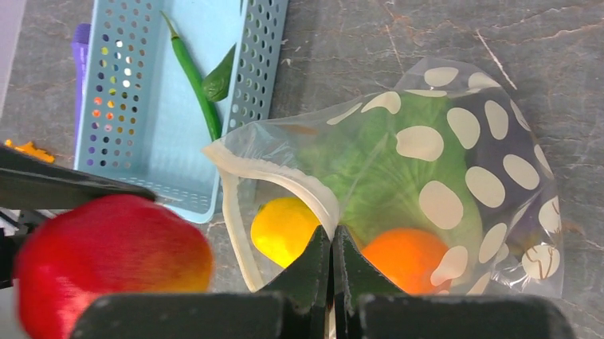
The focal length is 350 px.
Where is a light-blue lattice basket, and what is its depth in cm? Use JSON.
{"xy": [151, 103], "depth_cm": 46.6}
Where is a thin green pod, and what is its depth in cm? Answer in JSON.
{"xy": [191, 79], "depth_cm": 42.4}
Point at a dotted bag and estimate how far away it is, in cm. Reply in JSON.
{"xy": [478, 159], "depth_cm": 22.3}
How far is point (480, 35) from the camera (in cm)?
32.5
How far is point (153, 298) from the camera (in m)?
0.035
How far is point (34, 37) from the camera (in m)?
0.555
